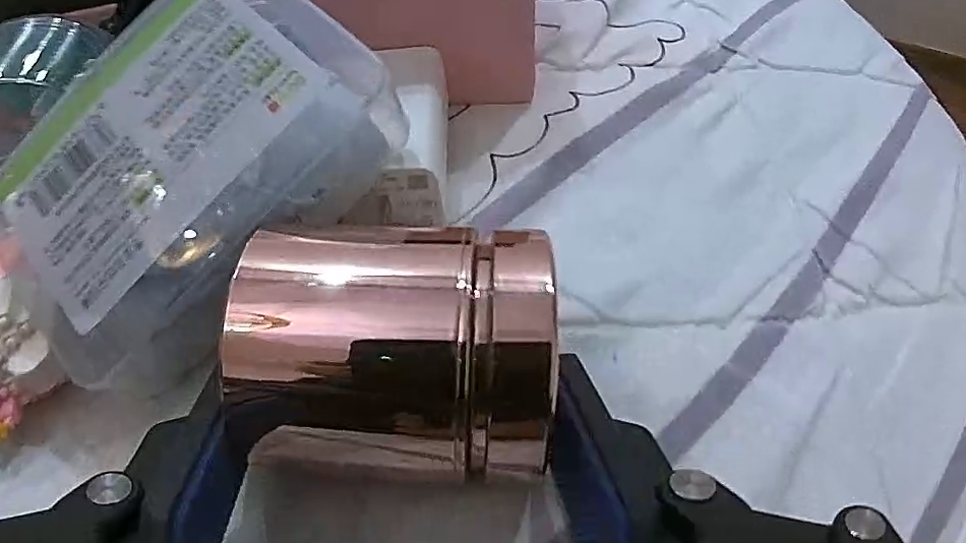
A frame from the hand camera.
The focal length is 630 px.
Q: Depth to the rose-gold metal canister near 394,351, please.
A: roughly 0.094 metres
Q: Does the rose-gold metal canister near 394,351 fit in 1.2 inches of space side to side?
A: nope
